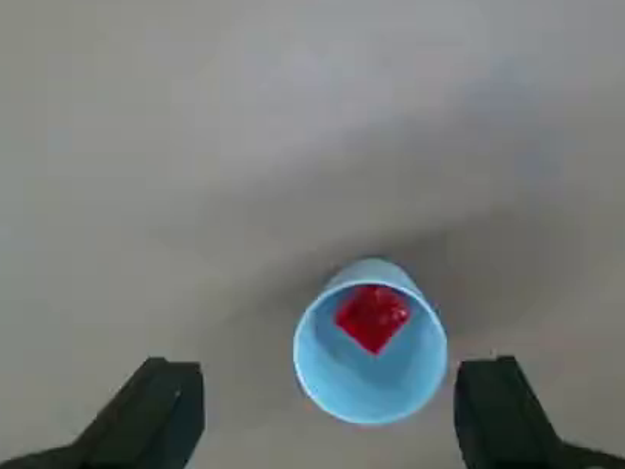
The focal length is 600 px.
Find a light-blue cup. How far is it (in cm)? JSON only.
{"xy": [364, 388], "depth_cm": 32.5}
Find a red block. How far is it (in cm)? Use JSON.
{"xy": [372, 315], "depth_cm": 32.1}
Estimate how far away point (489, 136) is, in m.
0.368
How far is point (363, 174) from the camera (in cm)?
37.1
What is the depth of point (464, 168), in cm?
37.1
